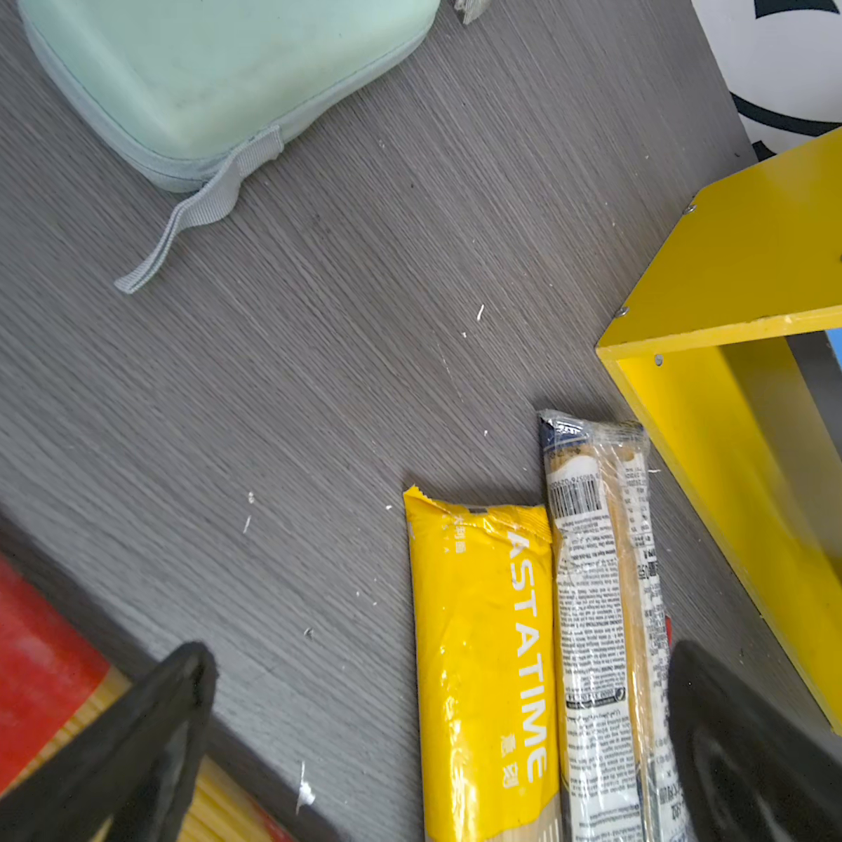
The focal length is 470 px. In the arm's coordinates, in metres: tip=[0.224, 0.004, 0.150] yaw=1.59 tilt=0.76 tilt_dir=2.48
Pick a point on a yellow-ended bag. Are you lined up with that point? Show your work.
Yellow-ended bag: at (480, 551)
Spot straight below the gripper: (267, 550)
Offset right in the picture ≈ 0.103 m
Offset up in the picture ≈ -0.007 m
Picture right, in the arm's axes = (cos(yaw), sin(yaw)) = (cos(1.59), sin(1.59)) = (-0.019, 1.000)
Picture up, in the arm's axes = (-sin(yaw), cos(yaw)) = (-1.000, -0.019)
Move = offset right × picture right + offset up × picture up = 0.103 × (-0.019, 1.000) + (-0.007) × (-1.000, -0.019) = (0.005, 0.103) m
New position = tip + move = (0.224, 0.004) + (0.005, 0.103) = (0.229, 0.107) m
Distance to move = √(0.005² + 0.103²) = 0.103 m
Lined up (within 0.02 m)? 0.103 ≥ 0.02, so no
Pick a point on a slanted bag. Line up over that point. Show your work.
Slanted bag: at (199, 85)
Spot straight below the gripper: (267, 550)
Offset right in the picture ≈ -0.040 m
Offset up in the picture ≈ 0.164 m
Picture right, in the arm's axes = (cos(yaw), sin(yaw)) = (cos(1.59), sin(1.59)) = (-0.019, 1.000)
Picture up, in the arm's axes = (-sin(yaw), cos(yaw)) = (-1.000, -0.019)
Move = offset right × picture right + offset up × picture up = -0.040 × (-0.019, 1.000) + 0.164 × (-1.000, -0.019) = (-0.163, -0.043) m
New position = tip + move = (0.224, 0.004) + (-0.163, -0.043) = (0.061, -0.039) m
Distance to move = √((-0.163)² + (-0.043)²) = 0.169 m
Already lined up (within 0.02 m)? 0.169 ≥ 0.02, so no
